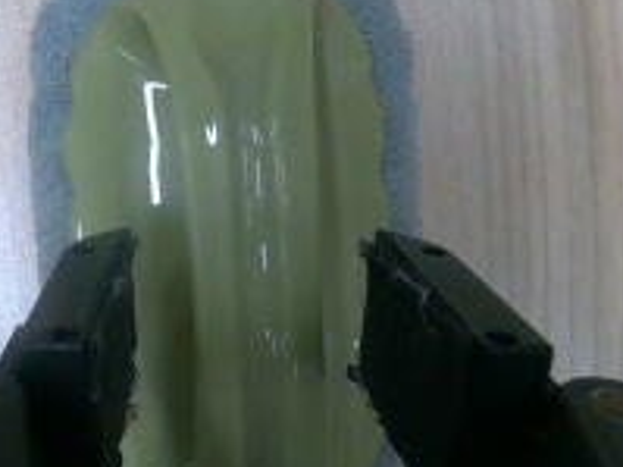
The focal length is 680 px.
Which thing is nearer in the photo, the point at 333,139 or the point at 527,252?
the point at 333,139

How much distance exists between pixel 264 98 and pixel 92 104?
3.4 cm

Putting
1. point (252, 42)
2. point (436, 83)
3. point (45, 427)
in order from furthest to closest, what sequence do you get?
point (436, 83) > point (252, 42) > point (45, 427)

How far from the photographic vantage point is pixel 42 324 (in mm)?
73

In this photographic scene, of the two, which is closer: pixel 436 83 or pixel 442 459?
pixel 442 459

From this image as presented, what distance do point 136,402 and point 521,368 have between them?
7.4 cm

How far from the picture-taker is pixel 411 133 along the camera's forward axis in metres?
0.15

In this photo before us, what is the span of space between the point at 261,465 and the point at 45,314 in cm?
6.3

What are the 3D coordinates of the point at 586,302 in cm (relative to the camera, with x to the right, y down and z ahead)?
(6.6, 1.7, 18.1)

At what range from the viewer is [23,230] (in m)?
0.15

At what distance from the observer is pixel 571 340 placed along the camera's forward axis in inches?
7.14

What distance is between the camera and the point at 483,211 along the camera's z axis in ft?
0.57

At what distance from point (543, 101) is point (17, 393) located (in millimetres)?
144

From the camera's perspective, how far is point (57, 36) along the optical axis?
0.13 meters

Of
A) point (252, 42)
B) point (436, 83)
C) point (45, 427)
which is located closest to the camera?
point (45, 427)

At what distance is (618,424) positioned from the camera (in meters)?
0.07

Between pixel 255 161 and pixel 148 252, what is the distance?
0.02 meters

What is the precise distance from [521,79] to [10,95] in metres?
0.12

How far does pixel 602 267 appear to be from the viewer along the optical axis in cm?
18.1

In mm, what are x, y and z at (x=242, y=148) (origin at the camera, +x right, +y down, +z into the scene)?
(-12, -14, 115)

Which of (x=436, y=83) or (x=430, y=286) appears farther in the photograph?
(x=436, y=83)

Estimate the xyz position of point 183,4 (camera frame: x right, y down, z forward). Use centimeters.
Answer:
(-2.2, -3.9, 11.4)

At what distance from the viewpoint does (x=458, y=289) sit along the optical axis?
0.09 meters
